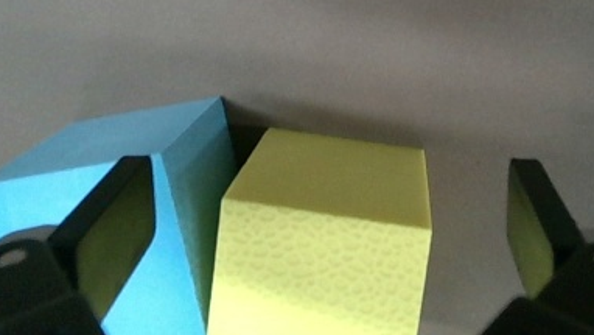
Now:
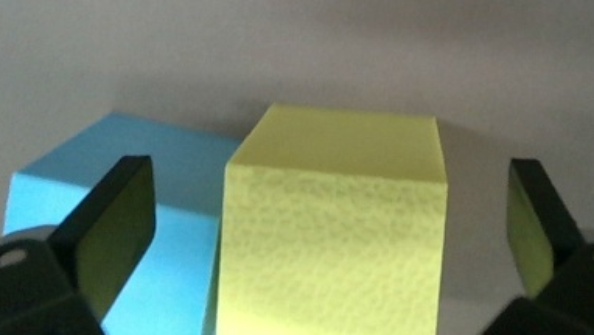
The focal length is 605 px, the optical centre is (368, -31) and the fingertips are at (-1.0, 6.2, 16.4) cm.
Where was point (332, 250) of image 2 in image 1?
[319, 284]
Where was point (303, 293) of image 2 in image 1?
[290, 322]
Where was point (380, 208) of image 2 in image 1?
[367, 248]
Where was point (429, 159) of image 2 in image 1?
[416, 202]
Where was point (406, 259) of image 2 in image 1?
[389, 296]
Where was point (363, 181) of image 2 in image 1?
[351, 222]
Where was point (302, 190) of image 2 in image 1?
[293, 228]
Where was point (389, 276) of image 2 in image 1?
[371, 312]
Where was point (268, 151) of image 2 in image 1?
[262, 188]
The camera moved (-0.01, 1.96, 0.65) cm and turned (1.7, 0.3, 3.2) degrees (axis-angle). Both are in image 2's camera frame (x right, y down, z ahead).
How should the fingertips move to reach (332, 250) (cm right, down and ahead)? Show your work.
Match in image 1: (319, 284)
Lens distortion: small
Corrected for the turn = (319, 284) rotated by (-1.7, -0.3, -3.2) degrees = (333, 310)
Shift in y = 310 - 250 = 60 px
Pixels from centre = 310 - (-31) = 341 px
Depth = (focal length * move down - pixels from centre * move ahead) / shift = (605 * 1.96 - 341 * 0.65) / 60 = (1185.8 - 221.65) / 60 = 964.15 / 60 = 16.1 cm
Right of the camera = (x - centre x) * depth / focal length = (332 - 368) * 16.1 / 605 = -1.0 cm
Down from the camera = (y - centre y) * depth / focal length = (250 - (-31)) * 16.1 / 605 = 7.5 cm
From the fingertips = (right, down, depth) - fingertips = (-1.0, 7.5, 16.1) - (-1.0, 6.2, 16.4) = (0.0, 1.3, -0.3) cm
Is that point where the fingertips would close? maybe
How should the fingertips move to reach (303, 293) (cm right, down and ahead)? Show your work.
Match in image 1: (290, 322)
Lens distortion: small
Corrected for the turn = (290, 322) rotated by (-1.7, -0.3, -3.2) degrees = (306, 351)
Shift in y = 351 - 293 = 58 px
Pixels from centre = 351 - (-31) = 382 px
Depth = (focal length * move down - pixels from centre * move ahead) / shift = (605 * 1.96 - 382 * 0.65) / 58 = (1185.8 - 248.3) / 58 = 937.5 / 58 = 16.2 cm
Right of the camera = (x - centre x) * depth / focal length = (303 - 368) * 16.2 / 605 = -1.7 cm
Down from the camera = (y - centre y) * depth / focal length = (293 - (-31)) * 16.2 / 605 = 8.7 cm
From the fingertips = (right, down, depth) - fingertips = (-1.7, 8.7, 16.2) - (-1.0, 6.2, 16.4) = (-0.7, 2.5, -0.2) cm
Is that point where the fingertips would close? no
